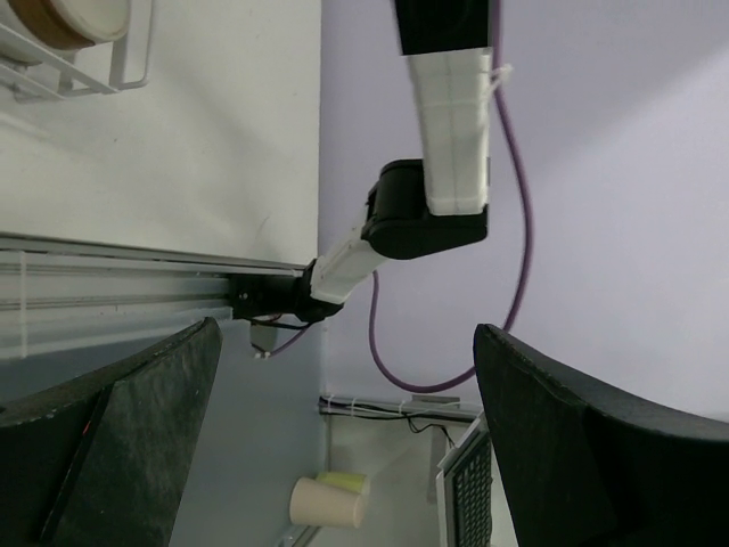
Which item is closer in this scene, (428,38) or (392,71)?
(428,38)

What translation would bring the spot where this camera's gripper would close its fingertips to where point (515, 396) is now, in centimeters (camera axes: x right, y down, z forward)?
(4.3, 1.1, -4.2)

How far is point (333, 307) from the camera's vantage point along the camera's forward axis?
2.234ft

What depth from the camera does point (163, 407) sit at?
0.359 ft

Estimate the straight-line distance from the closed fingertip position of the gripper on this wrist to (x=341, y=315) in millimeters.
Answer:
880

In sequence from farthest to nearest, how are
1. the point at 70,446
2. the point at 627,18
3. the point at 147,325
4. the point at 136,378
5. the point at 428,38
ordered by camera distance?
the point at 627,18 > the point at 147,325 > the point at 428,38 > the point at 136,378 > the point at 70,446

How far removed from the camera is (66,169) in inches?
16.48

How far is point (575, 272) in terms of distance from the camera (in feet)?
2.921

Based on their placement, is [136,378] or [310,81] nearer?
[136,378]

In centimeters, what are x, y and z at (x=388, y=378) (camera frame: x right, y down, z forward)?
(5.8, 22.8, 99.3)

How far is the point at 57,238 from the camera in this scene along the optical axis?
0.411 meters

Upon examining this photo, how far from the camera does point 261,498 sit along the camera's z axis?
2.494 ft

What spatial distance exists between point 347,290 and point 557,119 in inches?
23.64

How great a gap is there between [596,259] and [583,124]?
0.270 metres

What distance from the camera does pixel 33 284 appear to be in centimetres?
38.7

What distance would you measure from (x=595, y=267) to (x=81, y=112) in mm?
875

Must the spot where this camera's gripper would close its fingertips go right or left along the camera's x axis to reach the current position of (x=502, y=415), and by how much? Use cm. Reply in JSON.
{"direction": "right", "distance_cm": 4.3}

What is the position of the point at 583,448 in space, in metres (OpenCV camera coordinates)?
(0.037, 0.029, 0.074)

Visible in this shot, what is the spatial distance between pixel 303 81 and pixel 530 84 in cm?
46.6

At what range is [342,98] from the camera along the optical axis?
1.026 m

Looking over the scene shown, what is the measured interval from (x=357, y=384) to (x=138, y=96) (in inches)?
28.56

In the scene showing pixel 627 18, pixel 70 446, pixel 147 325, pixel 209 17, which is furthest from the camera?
pixel 627 18

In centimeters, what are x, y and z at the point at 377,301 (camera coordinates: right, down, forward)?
(3.3, 5.6, 100.0)

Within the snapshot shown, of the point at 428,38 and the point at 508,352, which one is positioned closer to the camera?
the point at 508,352

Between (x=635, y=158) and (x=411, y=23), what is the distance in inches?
30.72

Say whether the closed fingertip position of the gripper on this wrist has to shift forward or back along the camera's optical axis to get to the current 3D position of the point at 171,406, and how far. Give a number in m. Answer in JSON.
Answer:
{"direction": "back", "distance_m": 0.036}

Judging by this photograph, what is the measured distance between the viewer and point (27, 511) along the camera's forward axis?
68 millimetres
